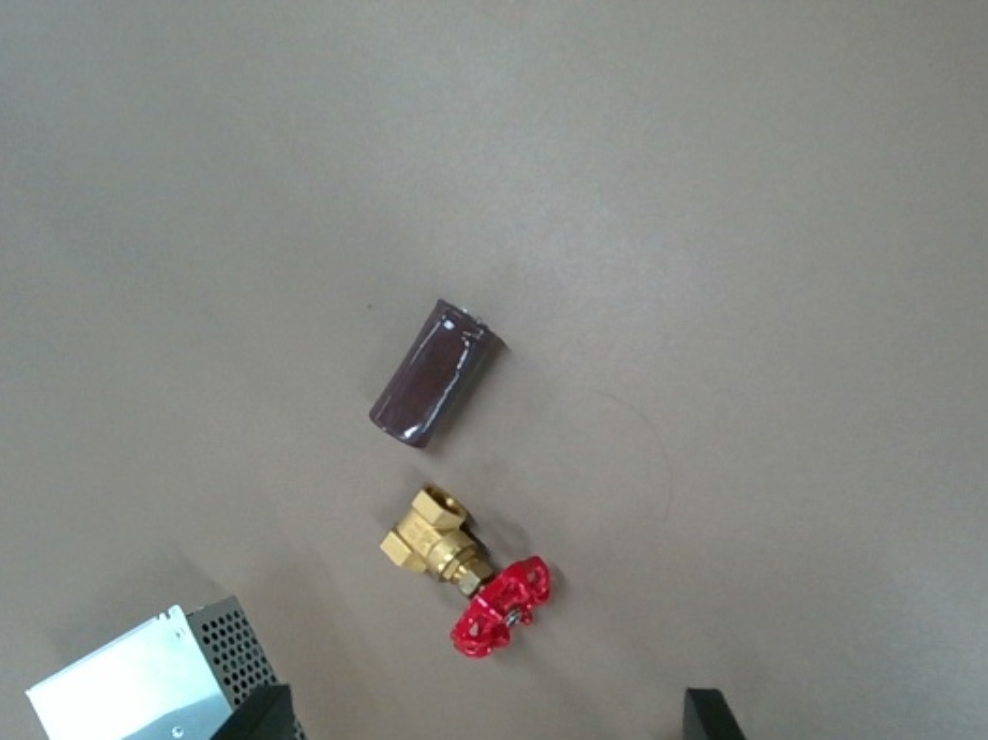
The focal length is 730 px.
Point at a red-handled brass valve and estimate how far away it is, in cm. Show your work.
Location: (434, 544)
Endpoints: (395, 526), (524, 623)
Size in the image = √((524 - 395)² + (623 - 526)²) = 161 px
Physical size ≈ 7.1 cm
Distance from the camera = focal length · physical size / size in the image = 730 · 7.1 / 161 = 32.2 cm
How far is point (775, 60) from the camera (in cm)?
30.2
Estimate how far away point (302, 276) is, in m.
0.348
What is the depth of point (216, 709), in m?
0.327
